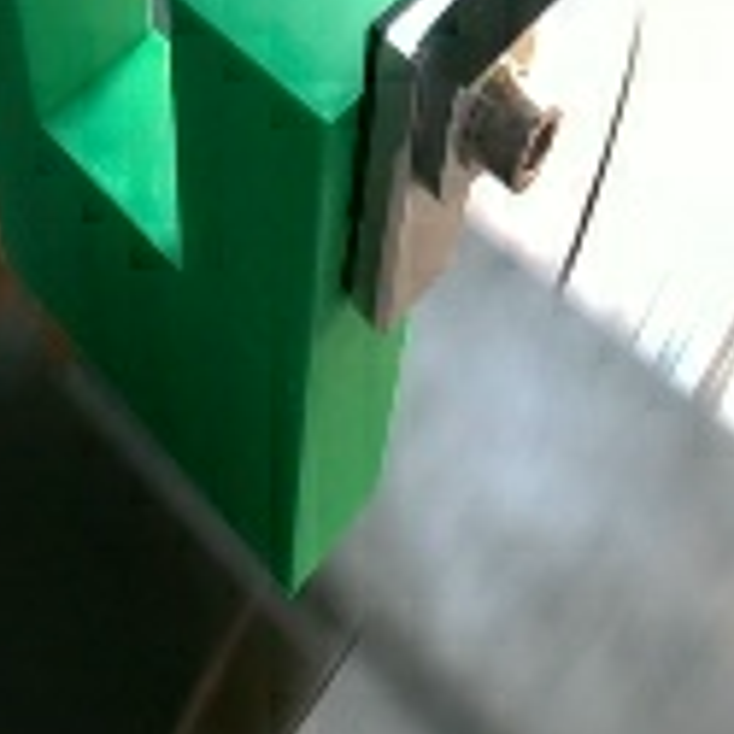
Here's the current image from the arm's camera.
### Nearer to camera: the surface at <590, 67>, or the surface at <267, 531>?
the surface at <267, 531>

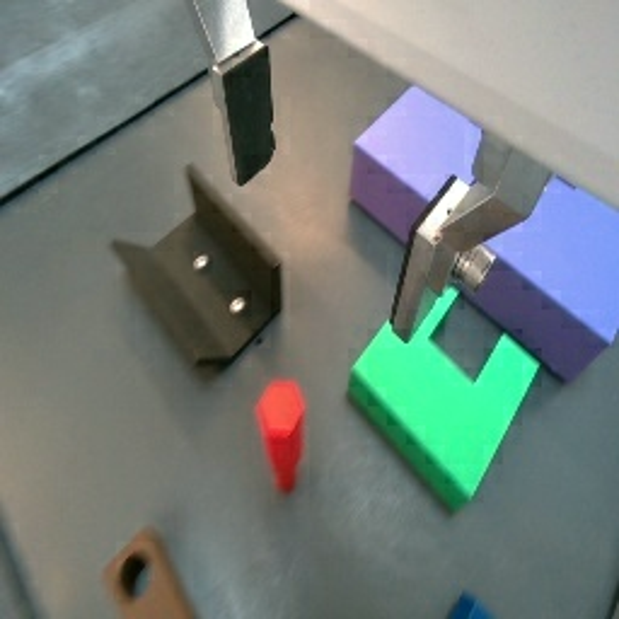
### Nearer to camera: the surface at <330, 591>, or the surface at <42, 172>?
the surface at <330, 591>

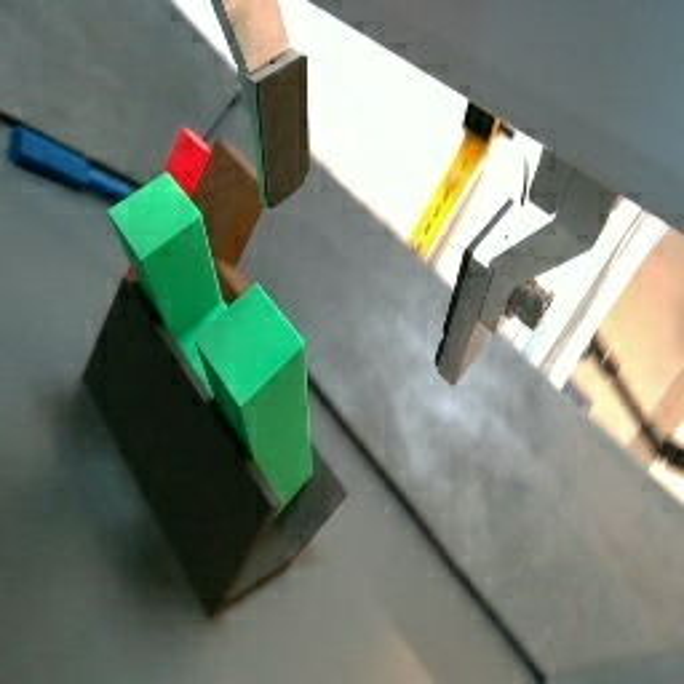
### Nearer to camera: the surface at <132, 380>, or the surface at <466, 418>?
the surface at <132, 380>

